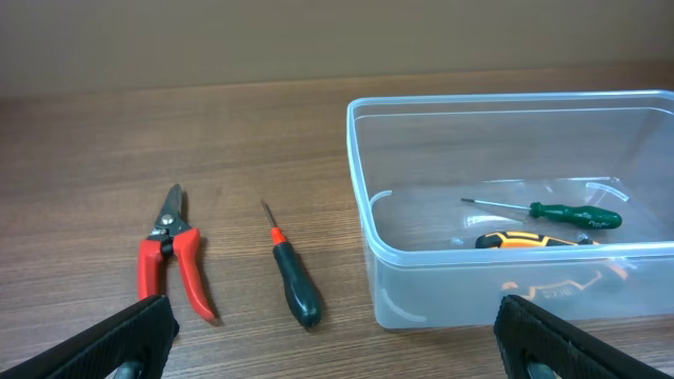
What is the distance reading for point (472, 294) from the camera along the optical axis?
21.0 centimetres

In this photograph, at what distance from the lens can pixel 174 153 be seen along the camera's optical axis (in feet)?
1.38

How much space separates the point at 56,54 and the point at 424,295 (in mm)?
633

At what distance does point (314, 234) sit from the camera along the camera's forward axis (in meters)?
0.32

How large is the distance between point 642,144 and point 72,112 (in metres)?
0.73

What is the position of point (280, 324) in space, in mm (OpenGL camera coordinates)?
(-42, -99, -251)

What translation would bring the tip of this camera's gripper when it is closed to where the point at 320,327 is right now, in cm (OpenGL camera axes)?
(-1.2, -6.7, -15.4)

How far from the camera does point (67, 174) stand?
0.39 m

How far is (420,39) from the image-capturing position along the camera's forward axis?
57.3 centimetres

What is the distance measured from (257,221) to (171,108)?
11.51 inches

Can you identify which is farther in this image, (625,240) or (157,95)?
(157,95)

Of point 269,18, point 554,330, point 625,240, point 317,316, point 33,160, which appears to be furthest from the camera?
point 269,18

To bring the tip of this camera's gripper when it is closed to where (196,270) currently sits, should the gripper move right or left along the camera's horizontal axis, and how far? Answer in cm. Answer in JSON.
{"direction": "left", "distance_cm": 11.4}

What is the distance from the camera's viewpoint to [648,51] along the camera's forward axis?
2.099 feet

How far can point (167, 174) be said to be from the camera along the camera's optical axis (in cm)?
39.0

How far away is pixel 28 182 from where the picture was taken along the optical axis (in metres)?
0.38

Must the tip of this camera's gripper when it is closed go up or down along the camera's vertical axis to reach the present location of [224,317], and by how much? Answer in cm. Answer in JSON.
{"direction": "down", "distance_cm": 6.2}

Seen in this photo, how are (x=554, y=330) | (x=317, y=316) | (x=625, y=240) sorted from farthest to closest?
(x=625, y=240), (x=317, y=316), (x=554, y=330)

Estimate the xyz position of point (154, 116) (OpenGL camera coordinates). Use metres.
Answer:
(-0.267, 0.108, -0.494)

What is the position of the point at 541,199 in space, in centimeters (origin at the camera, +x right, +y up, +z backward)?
(21.2, -0.9, -35.4)

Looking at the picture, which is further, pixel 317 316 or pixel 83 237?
pixel 83 237

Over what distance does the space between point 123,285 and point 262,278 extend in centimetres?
11.3

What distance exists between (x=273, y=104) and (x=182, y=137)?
141mm

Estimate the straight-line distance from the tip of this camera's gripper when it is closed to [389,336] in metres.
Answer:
0.17

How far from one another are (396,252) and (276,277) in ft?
0.45

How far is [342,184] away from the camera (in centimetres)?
37.3

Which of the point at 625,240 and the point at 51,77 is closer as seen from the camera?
the point at 625,240
